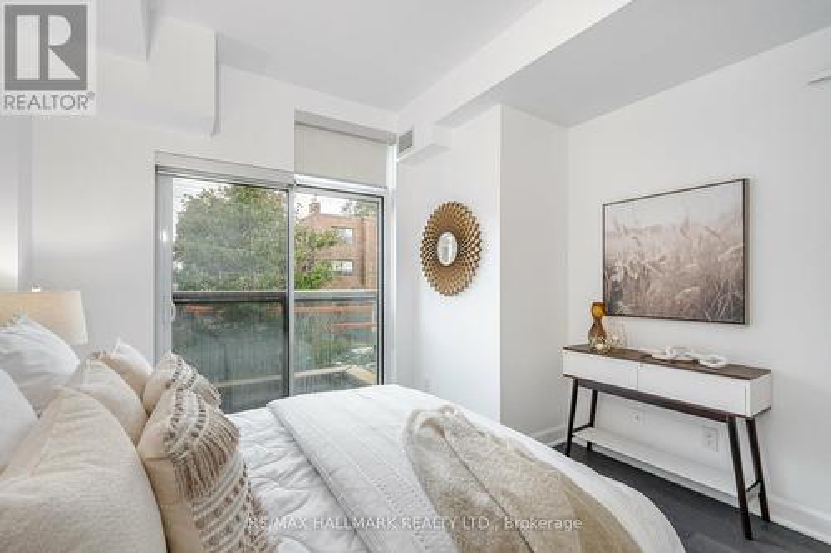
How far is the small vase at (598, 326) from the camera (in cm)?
257.4
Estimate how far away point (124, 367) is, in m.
1.192
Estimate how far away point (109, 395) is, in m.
0.924
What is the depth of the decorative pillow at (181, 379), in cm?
119.9
